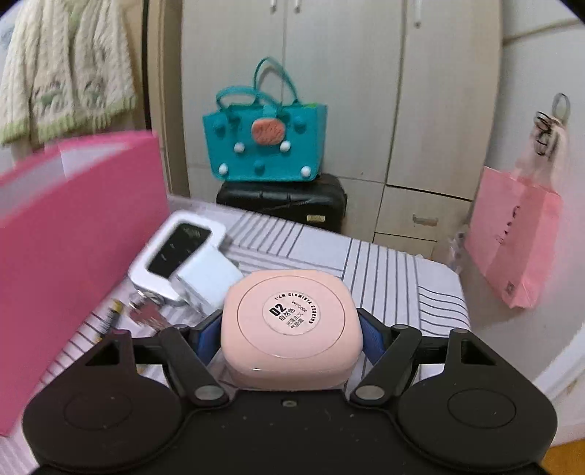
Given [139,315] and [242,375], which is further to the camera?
[139,315]

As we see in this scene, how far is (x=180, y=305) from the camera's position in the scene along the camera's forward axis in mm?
198

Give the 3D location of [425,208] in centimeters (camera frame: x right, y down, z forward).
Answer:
(47.8, -16.0, 86.2)

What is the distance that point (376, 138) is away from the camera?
30.11 inches

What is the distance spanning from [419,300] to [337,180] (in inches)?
25.97

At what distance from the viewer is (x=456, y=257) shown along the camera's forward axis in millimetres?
803

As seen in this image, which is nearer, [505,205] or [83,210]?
[83,210]

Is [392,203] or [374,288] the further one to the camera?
[392,203]

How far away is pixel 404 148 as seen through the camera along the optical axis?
2.498 feet

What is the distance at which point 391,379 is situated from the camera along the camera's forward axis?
6.1cm

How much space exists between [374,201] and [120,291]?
0.839 meters

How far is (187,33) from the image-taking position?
0.634m

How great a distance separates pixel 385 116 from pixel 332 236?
24.92 inches

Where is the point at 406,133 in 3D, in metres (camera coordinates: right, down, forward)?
(0.365, -0.376, 0.733)

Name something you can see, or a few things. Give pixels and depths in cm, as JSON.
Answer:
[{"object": "striped table", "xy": [395, 278], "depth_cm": 24.2}, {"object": "battery", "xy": [110, 318], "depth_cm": 17.6}, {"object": "teal bag", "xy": [267, 146], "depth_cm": 66.9}, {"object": "black suitcase", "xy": [285, 201], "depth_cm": 69.7}, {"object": "pink bag", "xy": [519, 234], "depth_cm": 43.6}, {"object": "white charger", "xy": [208, 281], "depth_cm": 18.8}]

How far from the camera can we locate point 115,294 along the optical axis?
199 mm

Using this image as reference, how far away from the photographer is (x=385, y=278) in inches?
9.49

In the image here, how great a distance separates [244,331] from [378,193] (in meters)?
0.856
